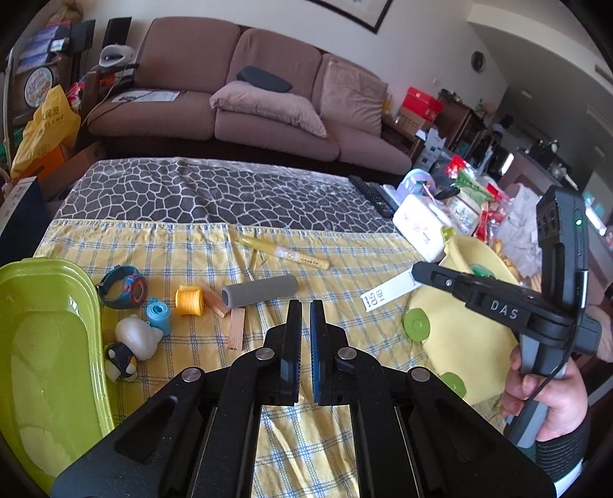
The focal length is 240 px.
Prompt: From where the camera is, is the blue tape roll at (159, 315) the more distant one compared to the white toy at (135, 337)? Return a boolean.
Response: True

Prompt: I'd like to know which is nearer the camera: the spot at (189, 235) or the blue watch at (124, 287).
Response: The blue watch at (124, 287)

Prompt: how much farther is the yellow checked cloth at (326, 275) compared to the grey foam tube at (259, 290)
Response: Approximately 3.8 inches

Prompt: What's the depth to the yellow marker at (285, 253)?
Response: Approximately 14.0 inches

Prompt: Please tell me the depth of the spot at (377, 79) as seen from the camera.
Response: Approximately 57.0 inches

